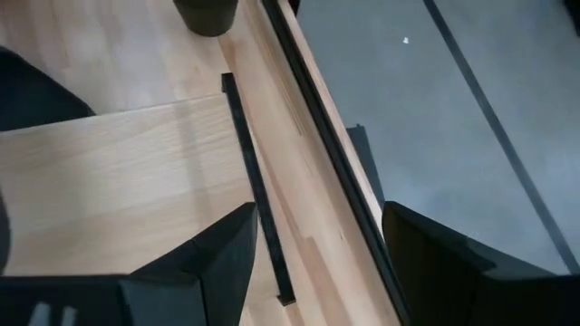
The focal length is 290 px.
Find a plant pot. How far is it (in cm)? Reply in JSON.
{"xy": [208, 14], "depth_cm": 40.8}
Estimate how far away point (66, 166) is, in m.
0.248
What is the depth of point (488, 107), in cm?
167.8
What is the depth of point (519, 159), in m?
1.633
